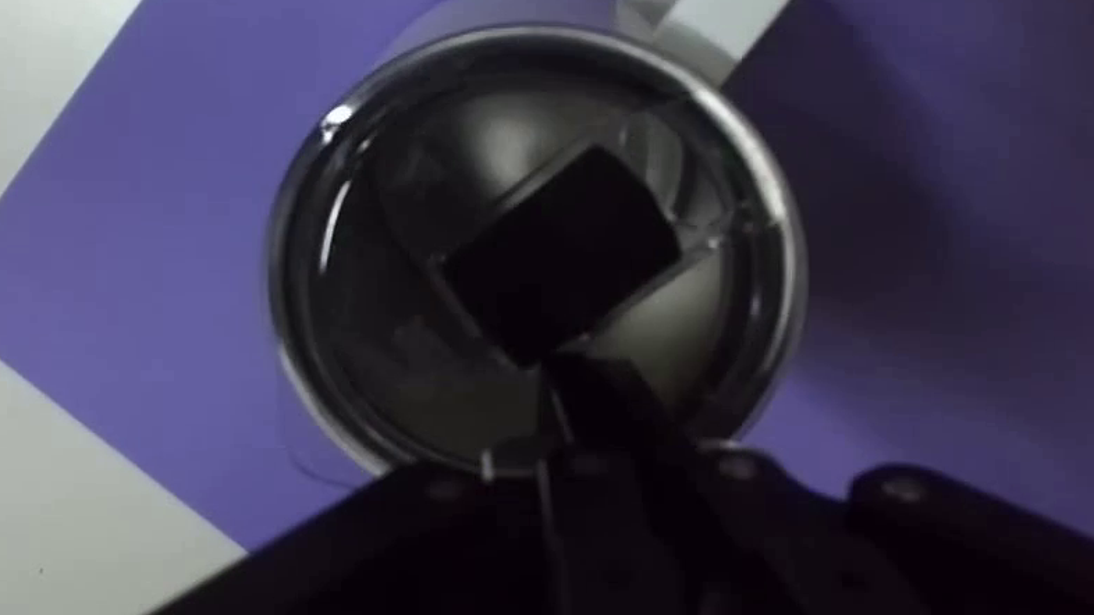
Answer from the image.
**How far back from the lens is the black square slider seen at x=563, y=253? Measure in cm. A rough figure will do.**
I'd say 17 cm.

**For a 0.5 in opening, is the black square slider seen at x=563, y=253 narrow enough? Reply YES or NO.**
NO

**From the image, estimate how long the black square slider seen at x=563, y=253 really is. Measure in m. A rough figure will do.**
Best guess, 0.04 m.

